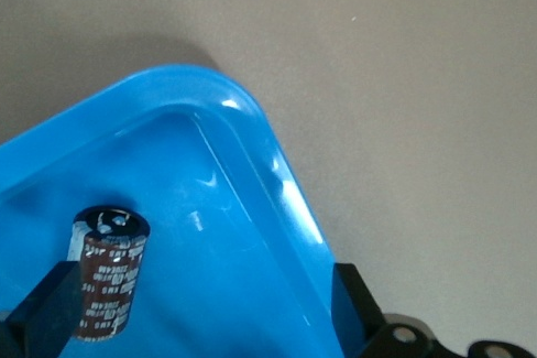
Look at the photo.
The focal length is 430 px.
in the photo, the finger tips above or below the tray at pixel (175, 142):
below
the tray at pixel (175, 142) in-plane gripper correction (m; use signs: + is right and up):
[-0.014, 0.053]
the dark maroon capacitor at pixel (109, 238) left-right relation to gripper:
left
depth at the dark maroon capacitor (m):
0.159
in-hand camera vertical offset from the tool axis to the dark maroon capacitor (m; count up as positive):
0.020
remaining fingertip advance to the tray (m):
0.022
